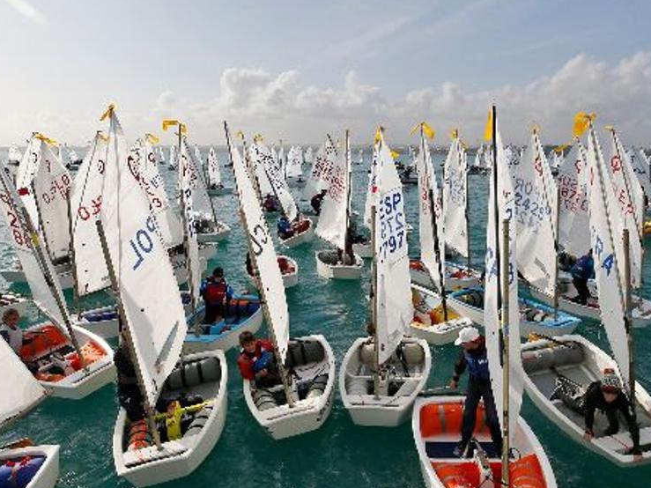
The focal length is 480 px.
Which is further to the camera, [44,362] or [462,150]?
[462,150]

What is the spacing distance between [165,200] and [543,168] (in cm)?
1902

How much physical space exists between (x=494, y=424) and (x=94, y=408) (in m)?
11.8

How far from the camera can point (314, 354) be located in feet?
51.3

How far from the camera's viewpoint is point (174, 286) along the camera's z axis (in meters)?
12.0

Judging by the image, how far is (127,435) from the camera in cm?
1178

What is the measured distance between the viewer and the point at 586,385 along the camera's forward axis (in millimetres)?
14125

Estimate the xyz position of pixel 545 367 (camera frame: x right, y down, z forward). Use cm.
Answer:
(701, 393, 1495)

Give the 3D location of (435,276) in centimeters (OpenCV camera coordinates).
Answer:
(428, 125, 1838)

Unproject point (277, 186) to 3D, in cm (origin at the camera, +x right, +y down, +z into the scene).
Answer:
(-364, -448, 3759)

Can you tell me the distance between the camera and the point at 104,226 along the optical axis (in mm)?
10434

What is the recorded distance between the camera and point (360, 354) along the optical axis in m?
15.0

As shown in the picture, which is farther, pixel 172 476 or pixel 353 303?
pixel 353 303

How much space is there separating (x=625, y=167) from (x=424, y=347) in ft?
39.9

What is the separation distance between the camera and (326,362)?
15248 millimetres

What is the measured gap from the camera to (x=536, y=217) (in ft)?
62.1

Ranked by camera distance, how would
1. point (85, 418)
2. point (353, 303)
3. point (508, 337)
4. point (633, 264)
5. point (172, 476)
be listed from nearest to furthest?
point (508, 337) < point (172, 476) < point (85, 418) < point (633, 264) < point (353, 303)

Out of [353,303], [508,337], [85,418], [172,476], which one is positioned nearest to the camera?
[508,337]

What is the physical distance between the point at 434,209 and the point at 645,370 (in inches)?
375

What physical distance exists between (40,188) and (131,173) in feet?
50.1

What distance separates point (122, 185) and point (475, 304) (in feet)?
45.6

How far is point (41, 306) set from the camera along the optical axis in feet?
55.1

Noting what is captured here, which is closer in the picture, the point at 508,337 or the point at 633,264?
the point at 508,337
